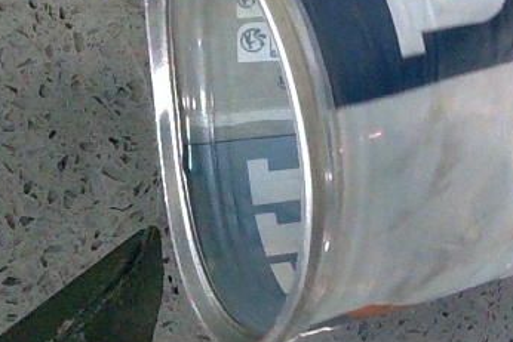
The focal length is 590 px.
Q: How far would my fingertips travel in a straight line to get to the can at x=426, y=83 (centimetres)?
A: ~3.2 centimetres
